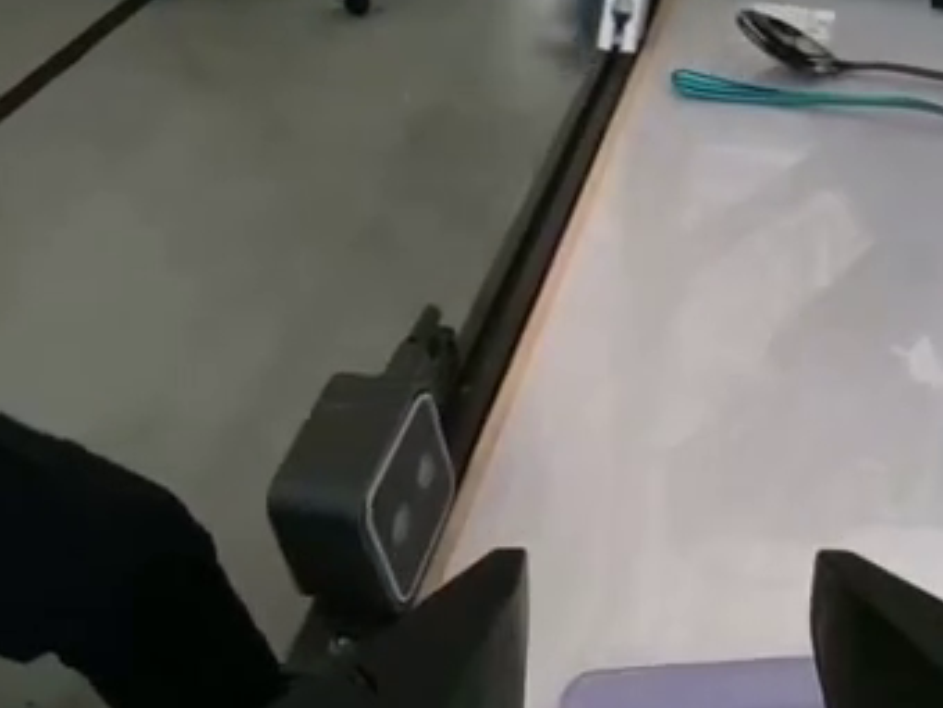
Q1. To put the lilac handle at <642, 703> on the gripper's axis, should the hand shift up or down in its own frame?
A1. down

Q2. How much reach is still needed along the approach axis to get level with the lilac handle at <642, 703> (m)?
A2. 0.086

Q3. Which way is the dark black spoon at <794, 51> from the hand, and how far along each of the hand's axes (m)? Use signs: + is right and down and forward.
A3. (+0.088, -0.078, +0.374)

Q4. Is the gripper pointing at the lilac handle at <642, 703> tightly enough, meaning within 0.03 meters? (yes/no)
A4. no

